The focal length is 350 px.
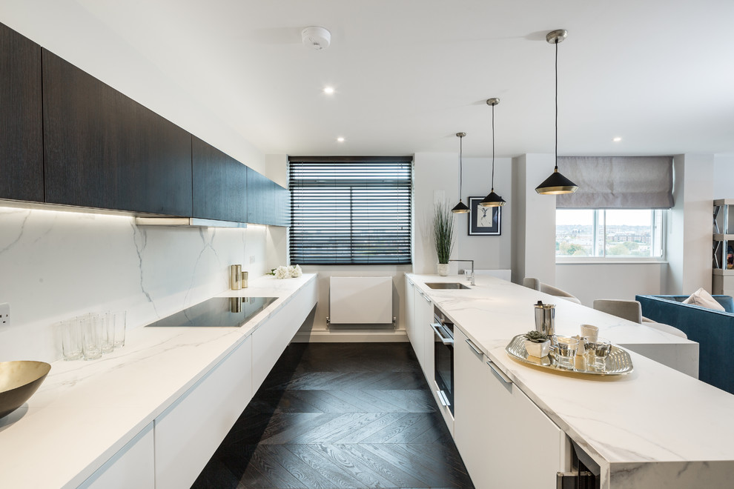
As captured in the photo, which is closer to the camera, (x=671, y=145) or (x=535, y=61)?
(x=535, y=61)

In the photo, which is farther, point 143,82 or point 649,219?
point 649,219

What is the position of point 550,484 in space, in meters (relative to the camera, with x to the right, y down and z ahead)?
(0.52, 0.68, 0.99)

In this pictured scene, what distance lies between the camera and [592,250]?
502 centimetres

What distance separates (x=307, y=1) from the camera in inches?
62.4

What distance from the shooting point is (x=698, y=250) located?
4.64 meters

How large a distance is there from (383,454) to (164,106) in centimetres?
266

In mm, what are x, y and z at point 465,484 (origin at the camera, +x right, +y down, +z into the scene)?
(558, 1362, 1980)

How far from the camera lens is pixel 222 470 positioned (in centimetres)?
208

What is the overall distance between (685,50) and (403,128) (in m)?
2.08

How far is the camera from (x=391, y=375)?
3.51 metres

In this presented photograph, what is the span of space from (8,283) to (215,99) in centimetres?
191

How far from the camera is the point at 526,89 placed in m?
2.54

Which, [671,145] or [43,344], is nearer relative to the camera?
[43,344]

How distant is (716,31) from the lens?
184cm

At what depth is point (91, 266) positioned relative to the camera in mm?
1656

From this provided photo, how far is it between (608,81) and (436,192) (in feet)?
7.64

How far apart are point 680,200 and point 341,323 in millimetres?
4860

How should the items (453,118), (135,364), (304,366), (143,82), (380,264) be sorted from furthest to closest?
(380,264) → (304,366) → (453,118) → (143,82) → (135,364)

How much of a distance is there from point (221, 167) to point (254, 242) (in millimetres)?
1878

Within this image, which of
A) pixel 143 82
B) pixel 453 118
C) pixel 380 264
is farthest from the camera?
pixel 380 264

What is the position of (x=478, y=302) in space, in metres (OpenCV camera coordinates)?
(0.83, 0.43, 2.59)

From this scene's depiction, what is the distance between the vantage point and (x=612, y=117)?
317cm
